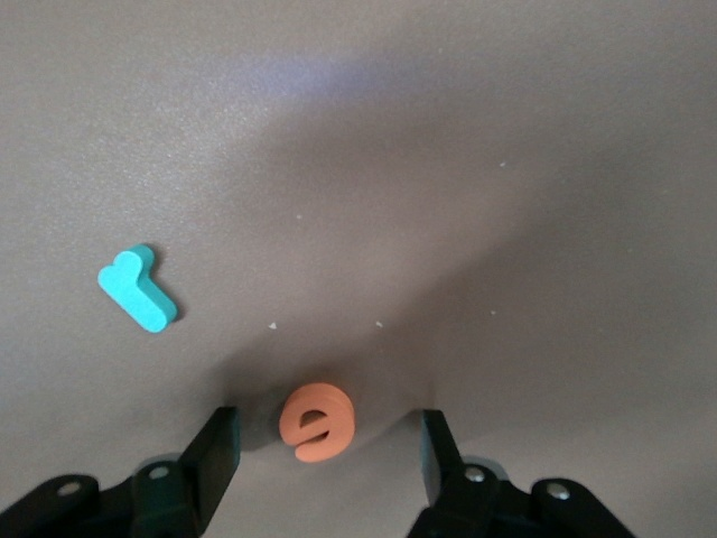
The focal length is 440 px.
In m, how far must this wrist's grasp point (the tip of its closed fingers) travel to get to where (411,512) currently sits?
0.044

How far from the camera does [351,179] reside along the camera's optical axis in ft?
0.434

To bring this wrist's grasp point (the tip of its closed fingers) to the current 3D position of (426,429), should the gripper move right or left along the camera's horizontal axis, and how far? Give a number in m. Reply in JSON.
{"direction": "right", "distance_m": 0.032}

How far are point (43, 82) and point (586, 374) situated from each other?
194 millimetres

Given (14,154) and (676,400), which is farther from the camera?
(676,400)

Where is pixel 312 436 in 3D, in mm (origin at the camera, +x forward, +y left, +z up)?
(146, 17, -56)

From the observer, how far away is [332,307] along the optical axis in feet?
0.467

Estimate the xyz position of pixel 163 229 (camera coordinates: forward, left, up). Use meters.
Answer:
(0.135, 0.062, 0.013)

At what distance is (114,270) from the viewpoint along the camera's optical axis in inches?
5.12

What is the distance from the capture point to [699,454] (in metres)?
0.159

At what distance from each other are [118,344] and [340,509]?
100 millimetres

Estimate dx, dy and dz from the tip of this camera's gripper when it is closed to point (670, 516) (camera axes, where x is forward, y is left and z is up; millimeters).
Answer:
(2, -130, -35)

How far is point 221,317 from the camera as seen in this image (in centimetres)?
14.3

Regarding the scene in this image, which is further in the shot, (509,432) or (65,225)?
(509,432)

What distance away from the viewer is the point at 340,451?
0.484 feet

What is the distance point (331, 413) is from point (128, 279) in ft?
0.250

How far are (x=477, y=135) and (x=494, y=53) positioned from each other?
2.3 centimetres

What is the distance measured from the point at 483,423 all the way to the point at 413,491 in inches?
1.48

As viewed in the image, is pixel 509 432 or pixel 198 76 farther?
pixel 509 432

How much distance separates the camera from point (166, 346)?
0.476 feet

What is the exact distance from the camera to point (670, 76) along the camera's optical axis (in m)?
0.126

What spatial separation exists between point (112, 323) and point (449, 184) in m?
0.118

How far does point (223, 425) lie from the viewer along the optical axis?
0.462ft

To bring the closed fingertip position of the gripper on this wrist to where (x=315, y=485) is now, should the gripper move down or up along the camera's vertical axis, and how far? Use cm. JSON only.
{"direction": "down", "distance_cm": 2.0}

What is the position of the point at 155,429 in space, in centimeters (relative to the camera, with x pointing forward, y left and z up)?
(15.3, 7.3, -5.7)
